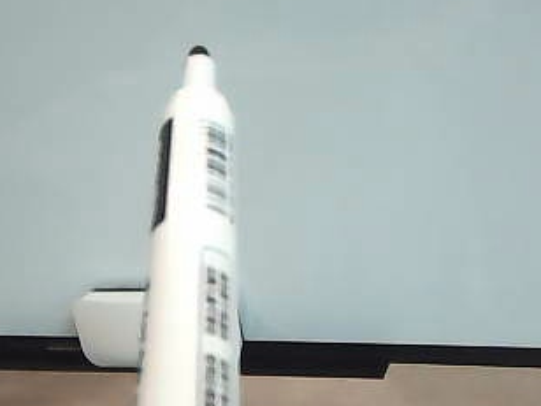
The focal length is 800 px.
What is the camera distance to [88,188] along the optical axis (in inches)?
23.31

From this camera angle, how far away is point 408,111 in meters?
0.515

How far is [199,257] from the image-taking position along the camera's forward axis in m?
0.123

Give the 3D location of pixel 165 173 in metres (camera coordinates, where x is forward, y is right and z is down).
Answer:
(0.137, -0.018, -0.005)

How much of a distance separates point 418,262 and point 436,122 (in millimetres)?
101

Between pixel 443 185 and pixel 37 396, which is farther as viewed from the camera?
pixel 37 396

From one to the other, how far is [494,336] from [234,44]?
27.0 cm

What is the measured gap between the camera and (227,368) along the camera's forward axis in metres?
0.113

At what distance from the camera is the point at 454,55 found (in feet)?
1.626

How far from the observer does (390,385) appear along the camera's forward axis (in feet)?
5.689

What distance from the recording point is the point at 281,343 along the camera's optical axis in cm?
60.6

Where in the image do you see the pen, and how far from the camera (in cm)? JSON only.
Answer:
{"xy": [188, 389], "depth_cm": 10.6}

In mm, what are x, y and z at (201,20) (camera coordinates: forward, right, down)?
(523, -44, -116)

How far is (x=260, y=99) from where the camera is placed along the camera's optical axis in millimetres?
534

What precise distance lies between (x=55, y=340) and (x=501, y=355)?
1.162 feet

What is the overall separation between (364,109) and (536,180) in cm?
11.8

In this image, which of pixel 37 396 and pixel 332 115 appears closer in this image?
pixel 332 115
